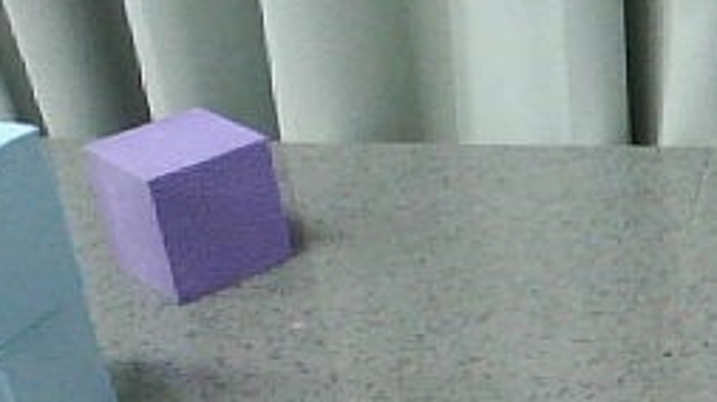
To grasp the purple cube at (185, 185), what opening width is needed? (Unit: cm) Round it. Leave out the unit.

8

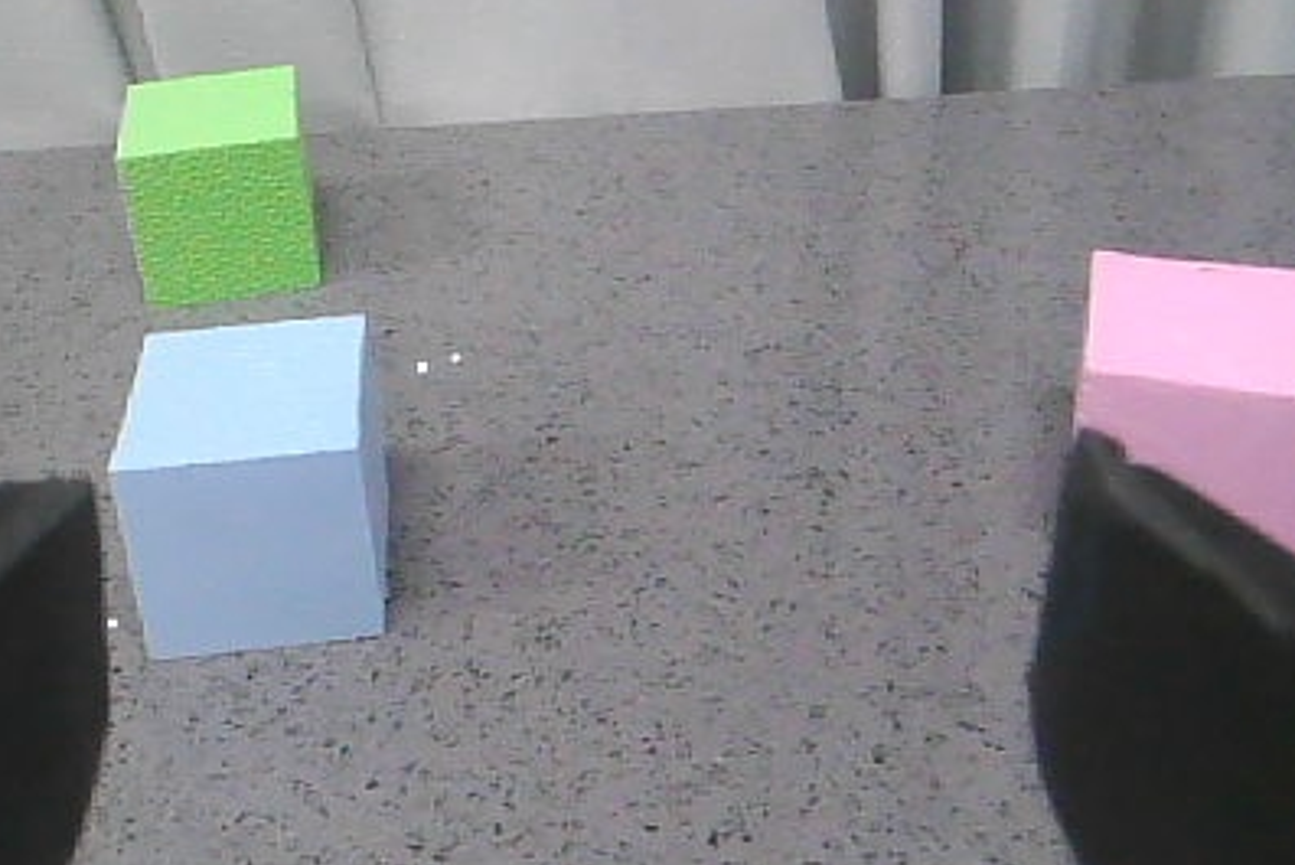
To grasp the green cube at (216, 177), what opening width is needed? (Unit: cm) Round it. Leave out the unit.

6

